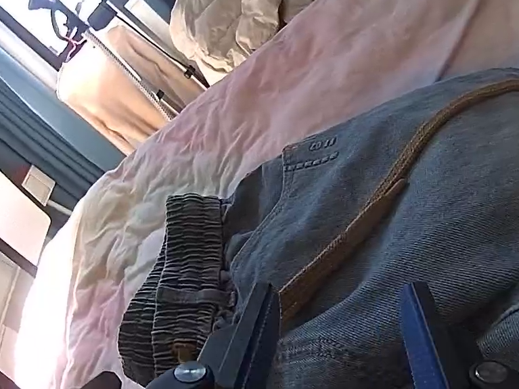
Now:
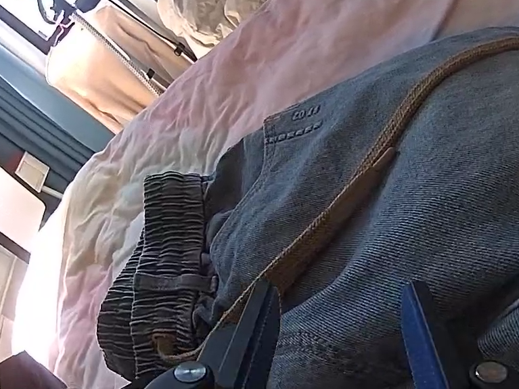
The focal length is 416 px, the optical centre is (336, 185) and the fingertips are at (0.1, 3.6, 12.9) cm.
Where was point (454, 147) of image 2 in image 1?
[457, 180]
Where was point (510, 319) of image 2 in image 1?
[502, 325]
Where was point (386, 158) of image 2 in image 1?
[397, 188]
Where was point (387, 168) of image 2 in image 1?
[398, 197]
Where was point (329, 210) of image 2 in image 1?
[346, 234]
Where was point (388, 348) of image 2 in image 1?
[398, 351]
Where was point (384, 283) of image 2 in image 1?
[396, 296]
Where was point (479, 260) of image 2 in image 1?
[477, 276]
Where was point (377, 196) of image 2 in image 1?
[389, 222]
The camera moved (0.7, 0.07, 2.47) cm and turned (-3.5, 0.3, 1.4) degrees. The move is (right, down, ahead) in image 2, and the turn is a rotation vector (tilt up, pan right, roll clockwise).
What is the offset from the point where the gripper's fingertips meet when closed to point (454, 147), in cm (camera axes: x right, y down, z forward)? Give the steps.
Match in image 1: (457, 180)
Lens distortion: small
Corrected for the turn = (457, 180) rotated by (3.5, -0.3, -1.4) degrees = (455, 152)
Shift in y = 152 − 147 = 5 px, too small to triangulate
Estimated depth ≈ 16.2 cm
Right of the camera = (x − centre x) × depth ÷ focal length = (454 − 336) × 16.2 ÷ 416 = 4.6 cm
Down from the camera = (y − centre y) × depth ÷ focal length = (147 − 185) × 16.2 ÷ 416 = -1.5 cm
Offset = (right, down, depth) − fingertips = (4.6, -1.5, 16.2) − (0.1, 3.6, 12.9) = (4.5, -5.1, 3.3) cm
Would the fingertips close on that exact spot? no
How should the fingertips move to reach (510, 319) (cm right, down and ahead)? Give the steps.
Match in image 1: (502, 325)
Lens distortion: too large to triangulate
Estimated depth ≈ 11.3 cm
Right of the camera ≈ 5.2 cm
Down from the camera ≈ 4.1 cm
Offset = (right, down, depth) − fingertips = (5.2, 4.1, 11.3) − (0.1, 3.6, 12.9) = (5.1, 0.5, -1.6) cm
Would the fingertips close on that exact spot? no
